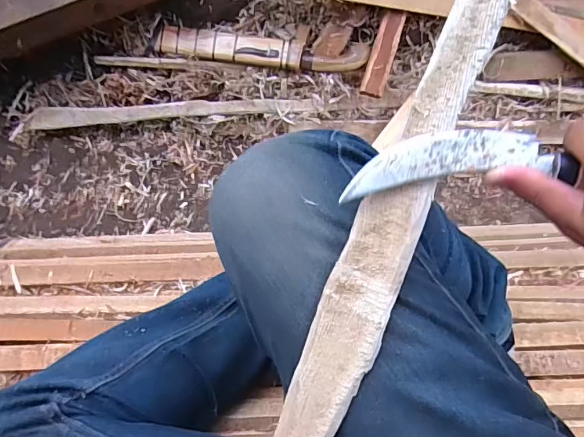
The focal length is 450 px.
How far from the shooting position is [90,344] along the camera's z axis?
0.470 metres

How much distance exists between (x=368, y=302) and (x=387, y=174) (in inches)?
3.07

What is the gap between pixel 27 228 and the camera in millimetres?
929

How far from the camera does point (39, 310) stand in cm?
64.7

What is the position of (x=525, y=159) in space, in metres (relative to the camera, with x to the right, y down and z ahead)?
(0.127, -0.032, 0.247)

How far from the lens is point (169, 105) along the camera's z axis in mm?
981

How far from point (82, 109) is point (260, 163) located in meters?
0.842

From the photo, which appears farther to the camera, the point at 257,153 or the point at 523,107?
the point at 523,107

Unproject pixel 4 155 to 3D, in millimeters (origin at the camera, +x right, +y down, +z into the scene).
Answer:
(-624, -138, 983)

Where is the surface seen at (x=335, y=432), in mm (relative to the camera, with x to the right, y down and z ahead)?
(28, 137, 289)

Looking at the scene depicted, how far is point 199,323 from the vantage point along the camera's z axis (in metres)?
0.498

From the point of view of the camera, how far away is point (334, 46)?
0.934 meters

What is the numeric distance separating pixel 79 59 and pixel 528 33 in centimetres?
97.0

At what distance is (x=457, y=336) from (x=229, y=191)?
0.180 metres

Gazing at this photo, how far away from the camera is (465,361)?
287 millimetres

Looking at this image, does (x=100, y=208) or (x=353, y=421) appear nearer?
(x=353, y=421)

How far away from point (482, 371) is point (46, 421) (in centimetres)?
34.5

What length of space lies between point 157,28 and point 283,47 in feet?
0.913

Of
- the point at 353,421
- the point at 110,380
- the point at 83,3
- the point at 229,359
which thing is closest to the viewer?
the point at 353,421

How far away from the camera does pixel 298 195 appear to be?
0.293m

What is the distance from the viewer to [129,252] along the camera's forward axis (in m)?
0.778

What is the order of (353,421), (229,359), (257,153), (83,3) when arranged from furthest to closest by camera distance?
(83,3), (229,359), (257,153), (353,421)
